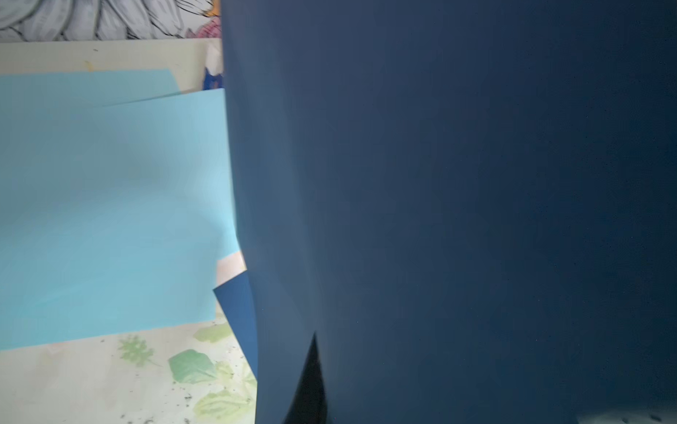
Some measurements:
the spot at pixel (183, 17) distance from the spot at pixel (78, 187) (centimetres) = 29.8
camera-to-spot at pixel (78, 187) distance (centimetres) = 27.6
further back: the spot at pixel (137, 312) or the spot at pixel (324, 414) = spot at pixel (137, 312)
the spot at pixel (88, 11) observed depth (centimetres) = 30.9
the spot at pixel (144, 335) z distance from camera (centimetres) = 26.6
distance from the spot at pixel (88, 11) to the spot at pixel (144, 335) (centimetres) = 40.0
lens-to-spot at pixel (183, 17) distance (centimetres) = 38.5
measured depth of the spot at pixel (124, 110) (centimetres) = 32.6
